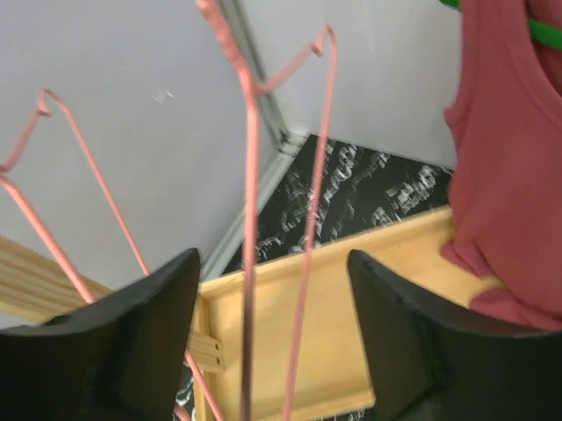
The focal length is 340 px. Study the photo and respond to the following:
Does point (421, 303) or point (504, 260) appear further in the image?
point (504, 260)

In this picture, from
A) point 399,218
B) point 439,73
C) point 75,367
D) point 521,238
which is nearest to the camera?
point 75,367

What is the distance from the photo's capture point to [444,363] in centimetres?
6.5

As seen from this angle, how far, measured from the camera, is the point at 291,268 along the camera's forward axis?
577 millimetres

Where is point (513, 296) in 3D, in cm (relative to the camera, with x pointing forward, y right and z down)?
(47.5, 32.4, 11.6)

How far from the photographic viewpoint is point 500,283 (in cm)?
50.8

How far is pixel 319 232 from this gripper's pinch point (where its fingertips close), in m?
0.494

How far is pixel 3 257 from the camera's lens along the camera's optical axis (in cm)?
24.0

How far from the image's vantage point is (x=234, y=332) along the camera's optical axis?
0.576 metres

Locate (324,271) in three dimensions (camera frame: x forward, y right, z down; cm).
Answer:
(59.2, 7.3, 10.0)

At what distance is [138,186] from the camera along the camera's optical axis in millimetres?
530

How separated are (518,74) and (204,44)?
44.4cm

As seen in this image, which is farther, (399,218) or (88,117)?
(399,218)

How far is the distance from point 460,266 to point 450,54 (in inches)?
12.16

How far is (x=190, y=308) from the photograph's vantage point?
0.413 ft

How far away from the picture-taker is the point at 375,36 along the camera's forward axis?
0.485m

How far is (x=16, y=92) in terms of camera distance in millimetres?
358

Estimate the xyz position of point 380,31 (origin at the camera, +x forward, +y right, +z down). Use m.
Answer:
(0.473, 0.137, -0.255)

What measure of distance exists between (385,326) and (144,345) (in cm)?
6.7

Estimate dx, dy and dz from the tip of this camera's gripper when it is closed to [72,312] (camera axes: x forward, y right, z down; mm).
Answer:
(-71, -46, 3)

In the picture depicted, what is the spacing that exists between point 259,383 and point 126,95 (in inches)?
18.30

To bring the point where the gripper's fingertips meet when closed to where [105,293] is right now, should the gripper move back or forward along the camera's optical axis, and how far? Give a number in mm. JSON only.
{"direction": "forward", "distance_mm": 183}

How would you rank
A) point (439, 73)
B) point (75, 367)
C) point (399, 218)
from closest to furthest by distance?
point (75, 367) < point (439, 73) < point (399, 218)

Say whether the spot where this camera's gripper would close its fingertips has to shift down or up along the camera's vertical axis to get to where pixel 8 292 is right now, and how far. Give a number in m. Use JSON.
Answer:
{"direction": "down", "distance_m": 0.036}

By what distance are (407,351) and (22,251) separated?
0.285 m

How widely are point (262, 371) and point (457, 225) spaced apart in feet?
1.221

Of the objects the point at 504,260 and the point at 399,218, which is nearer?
the point at 504,260
